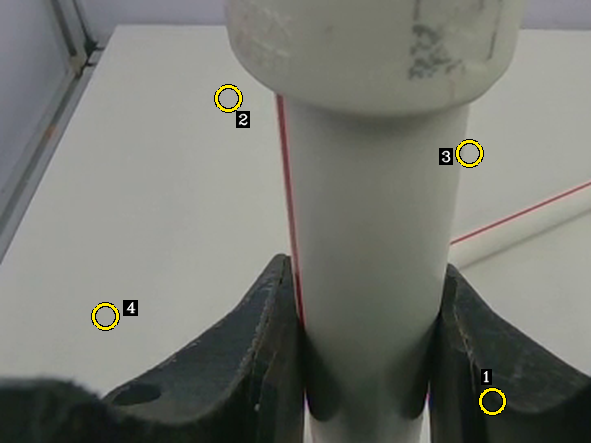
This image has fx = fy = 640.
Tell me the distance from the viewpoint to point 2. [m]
In this image, the depth of point 2 is roughly 0.631 m.
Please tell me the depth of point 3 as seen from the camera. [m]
From the lens, point 3 is about 0.555 m away.
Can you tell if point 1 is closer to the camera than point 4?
yes
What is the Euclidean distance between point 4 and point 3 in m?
The distance of point 4 from point 3 is about 0.325 m.
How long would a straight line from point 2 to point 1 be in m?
From point 2 to point 1 it is 0.587 m.
